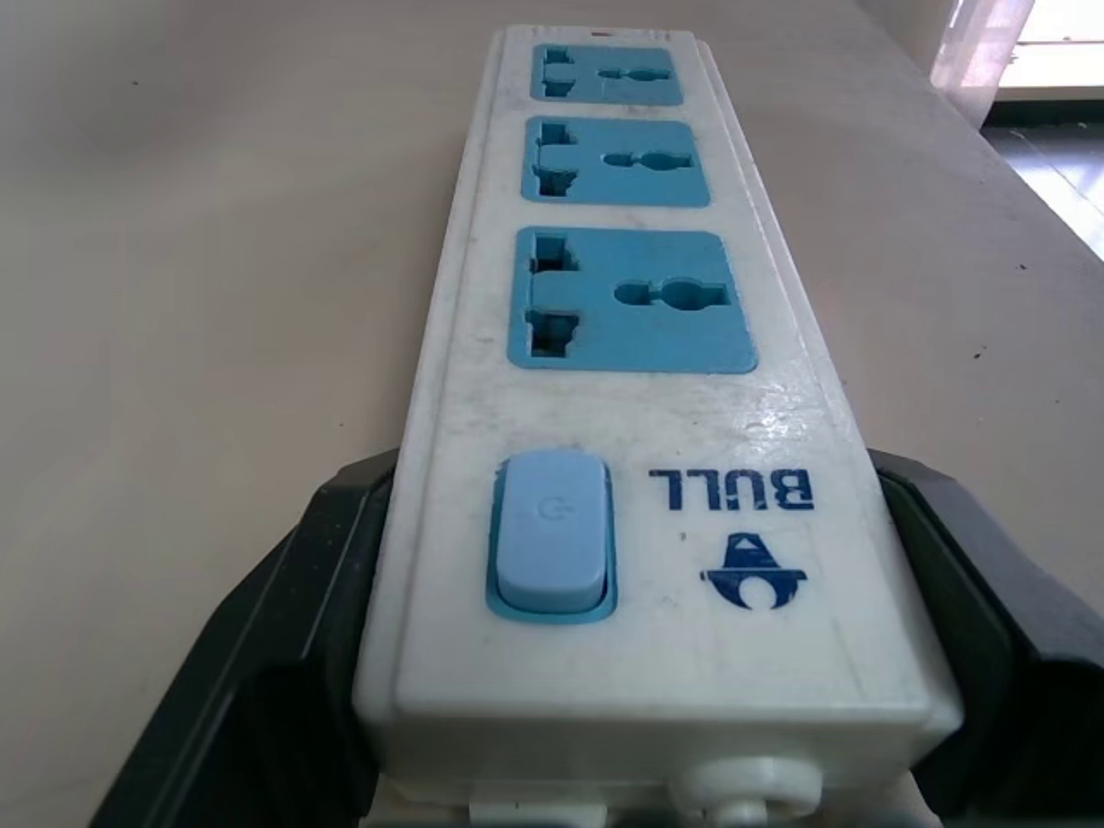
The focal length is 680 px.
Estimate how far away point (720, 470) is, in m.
0.077
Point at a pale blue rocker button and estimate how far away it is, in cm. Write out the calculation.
Pixel: (552, 537)
Edge pixels: (499, 532), (609, 532)
Size in the image = 609 - 499 = 110 px
Actual size ≈ 1.1 cm
Distance = focal length · actual size / size in the image = 680 · 1.1 / 110 = 6.8 cm
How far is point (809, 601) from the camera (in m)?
0.067
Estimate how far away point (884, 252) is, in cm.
16.5
